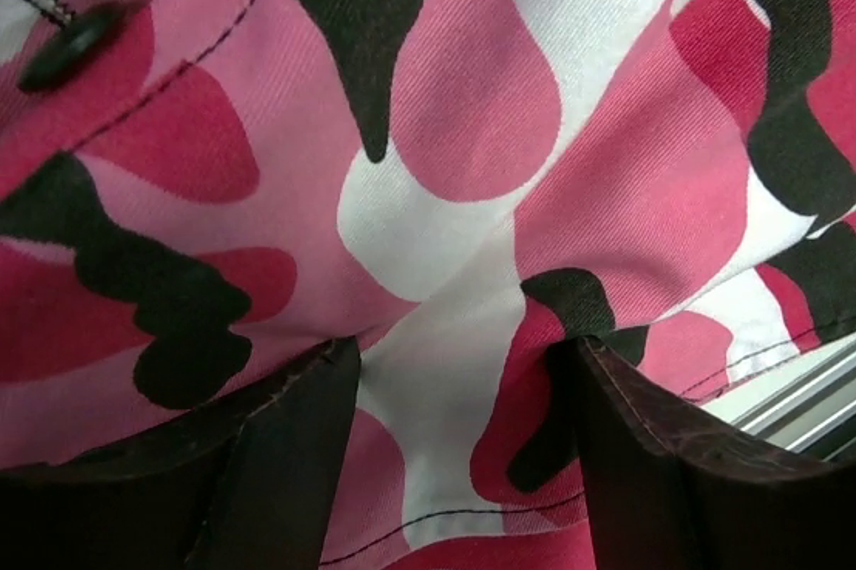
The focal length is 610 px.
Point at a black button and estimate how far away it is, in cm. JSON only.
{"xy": [91, 30], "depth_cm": 8.6}
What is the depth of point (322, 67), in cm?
9.5
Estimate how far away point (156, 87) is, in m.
0.089
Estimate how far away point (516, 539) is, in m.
0.159
